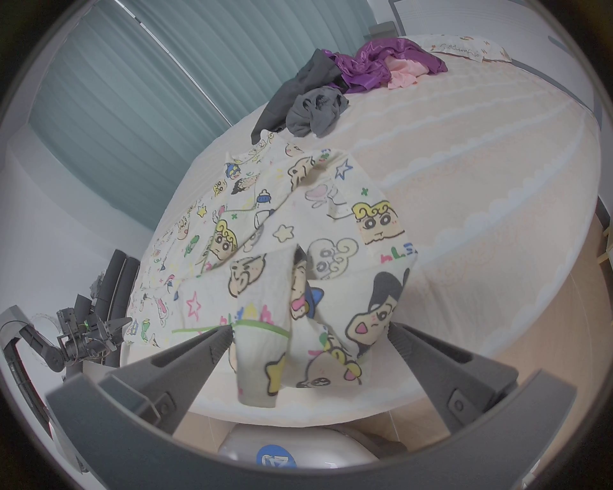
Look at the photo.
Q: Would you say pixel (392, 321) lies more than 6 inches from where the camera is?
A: No.
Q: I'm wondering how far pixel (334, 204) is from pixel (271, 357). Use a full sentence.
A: distance from pixel (271, 357) to pixel (334, 204) is roughly 5.0 inches
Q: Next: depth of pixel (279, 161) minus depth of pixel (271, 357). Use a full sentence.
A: The front-to-back separation from pixel (271, 357) back to pixel (279, 161) is 5.0 inches.
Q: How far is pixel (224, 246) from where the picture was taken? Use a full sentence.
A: The camera sees pixel (224, 246) at a depth of 7.3 inches.
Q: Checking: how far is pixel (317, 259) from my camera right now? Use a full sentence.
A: The depth at pixel (317, 259) is 5.0 inches.
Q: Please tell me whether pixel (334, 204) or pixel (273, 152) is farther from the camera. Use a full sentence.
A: Of pixel (334, 204) and pixel (273, 152), the one farther from the camera is pixel (273, 152).
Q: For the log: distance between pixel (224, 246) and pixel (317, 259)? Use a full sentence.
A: The straight-line distance between pixel (224, 246) and pixel (317, 259) is 4.8 inches.
